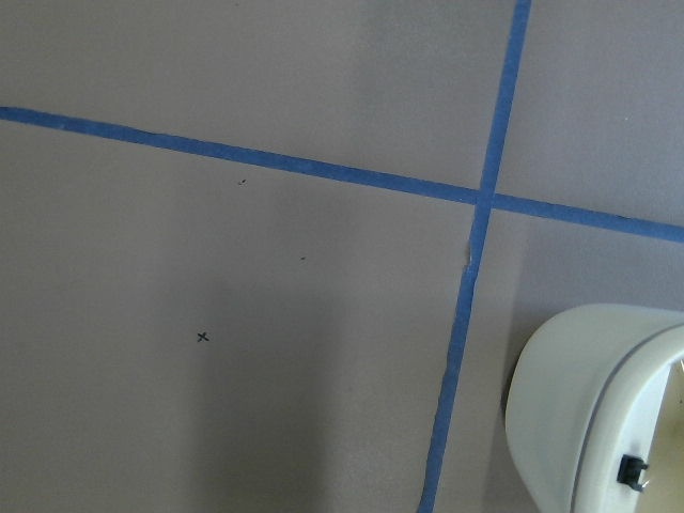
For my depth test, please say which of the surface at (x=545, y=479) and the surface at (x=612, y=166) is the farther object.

The surface at (x=612, y=166) is deeper.

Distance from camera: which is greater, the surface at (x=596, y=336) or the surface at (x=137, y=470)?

The surface at (x=137, y=470) is further.

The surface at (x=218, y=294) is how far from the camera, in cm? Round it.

Estimated at 33 cm.

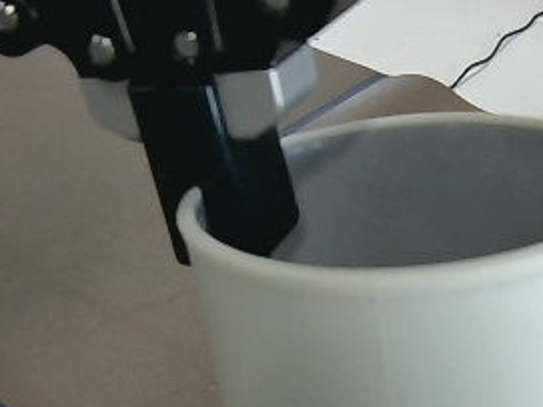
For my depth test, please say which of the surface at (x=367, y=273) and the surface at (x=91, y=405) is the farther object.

The surface at (x=91, y=405) is deeper.

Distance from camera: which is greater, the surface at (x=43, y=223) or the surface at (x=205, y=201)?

The surface at (x=43, y=223) is further.

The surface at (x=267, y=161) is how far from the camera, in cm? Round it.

Estimated at 21 cm.

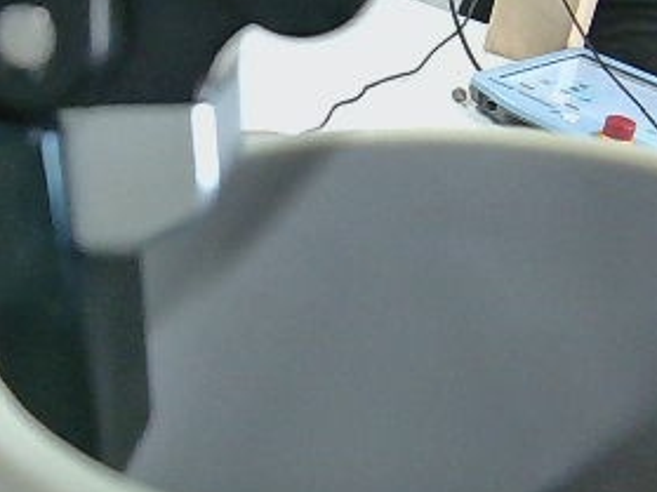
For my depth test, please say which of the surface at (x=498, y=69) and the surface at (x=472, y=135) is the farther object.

The surface at (x=498, y=69) is deeper.

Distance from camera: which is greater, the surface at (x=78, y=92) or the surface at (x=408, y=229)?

The surface at (x=408, y=229) is further.

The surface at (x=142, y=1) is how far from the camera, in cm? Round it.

Estimated at 10 cm.

